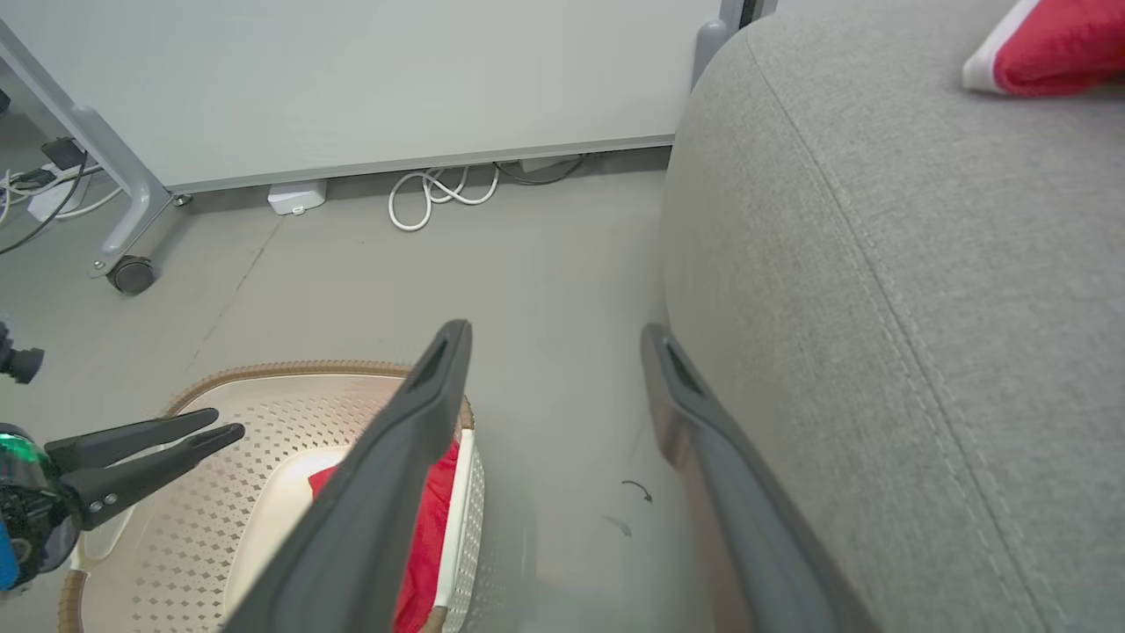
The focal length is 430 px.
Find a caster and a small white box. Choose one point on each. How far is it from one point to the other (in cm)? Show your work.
Caster: pixel (133, 273), depth ≈ 68.5 cm
Small white box: pixel (296, 196), depth ≈ 77.6 cm
Difference in the image plane ≈ 27.1 cm
Depth difference = 77.6 − 68.5 = 9.1 cm
Total distance = √(difference in the image plane² + depth difference²) = √(27.1² + 9.1²) = 28.6 cm
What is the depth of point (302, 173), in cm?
73.6
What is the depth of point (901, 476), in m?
0.13
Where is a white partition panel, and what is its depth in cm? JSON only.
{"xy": [351, 80], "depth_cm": 61.2}
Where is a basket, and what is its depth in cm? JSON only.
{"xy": [291, 372], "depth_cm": 38.2}
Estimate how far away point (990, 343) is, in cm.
13.2
